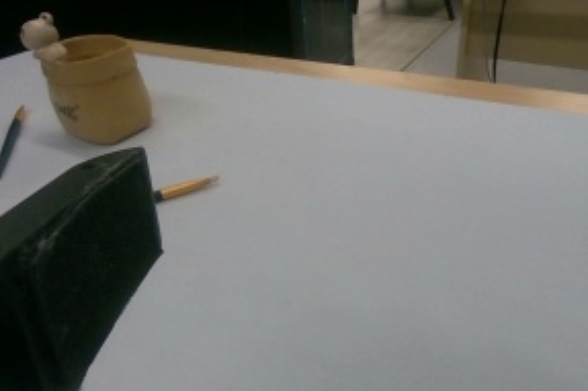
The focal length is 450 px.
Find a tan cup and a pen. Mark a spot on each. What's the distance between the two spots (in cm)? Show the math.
Tan cup: at (101, 99), depth ≈ 37.1 cm
Pen: at (13, 132), depth ≈ 41.2 cm
Gap in the image plane ≈ 10.8 cm
Depth gap = 41.2 - 37.1 = 4.1 cm
Total distance = sqrt(gap in the image plane^2 + depth gap^2) = sqrt(10.8^2 + 4.1^2) = 11.6 cm
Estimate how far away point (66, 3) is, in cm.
114.2
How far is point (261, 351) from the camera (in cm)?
21.3
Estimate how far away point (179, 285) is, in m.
0.251
